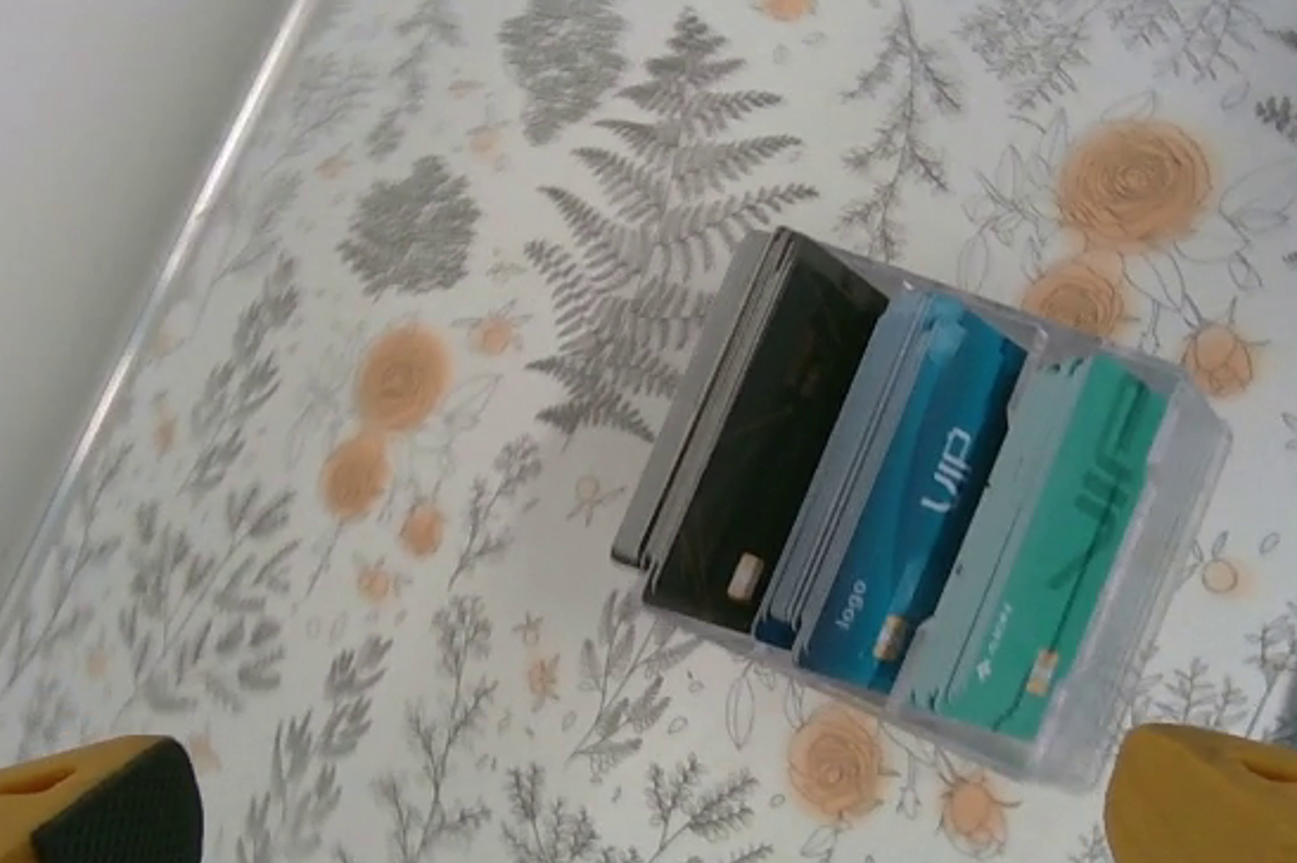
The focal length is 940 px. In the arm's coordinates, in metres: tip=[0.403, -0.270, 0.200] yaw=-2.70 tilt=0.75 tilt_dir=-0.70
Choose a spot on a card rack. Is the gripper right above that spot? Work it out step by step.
Card rack: pixel (1016, 674)
Spot straight below the gripper: (873, 698)
Offset right in the picture ≈ 0.033 m
Offset up in the picture ≈ 0.005 m
Picture right, in the arm's axes = (cos(yaw), sin(yaw)) = (cos(-2.70), sin(-2.70)) = (-0.904, -0.427)
Picture up, in the arm's axes = (-sin(yaw), cos(yaw)) = (0.427, -0.904)
Move = offset right * picture right + offset up * picture up = 0.033 * (-0.904, -0.427) + 0.005 * (0.427, -0.904) = (-0.028, -0.019) m
Goal = tip + move = (0.403, -0.270) + (-0.028, -0.019) = (0.375, -0.289) m
Distance to move = sqrt((-0.028)^2 + (-0.019)^2) = 0.034 m
Lined up (within 0.02 m)? 0.034 >= 0.02, so no
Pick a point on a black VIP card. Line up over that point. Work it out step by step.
Black VIP card: pixel (712, 574)
Spot straight below the gripper: (873, 698)
Offset right in the picture ≈ -0.033 m
Offset up in the picture ≈ 0.030 m
Picture right, in the arm's axes = (cos(yaw), sin(yaw)) = (cos(-2.70), sin(-2.70)) = (-0.904, -0.427)
Picture up, in the arm's axes = (-sin(yaw), cos(yaw)) = (0.427, -0.904)
Move = offset right * picture right + offset up * picture up = -0.033 * (-0.904, -0.427) + 0.030 * (0.427, -0.904) = (0.043, -0.013) m
Goal = tip + move = (0.403, -0.270) + (0.043, -0.013) = (0.446, -0.283) m
Distance to move = sqrt(0.043^2 + (-0.013)^2) = 0.045 m
Lined up before moving (within 0.02 m)? 0.045 >= 0.02, so no
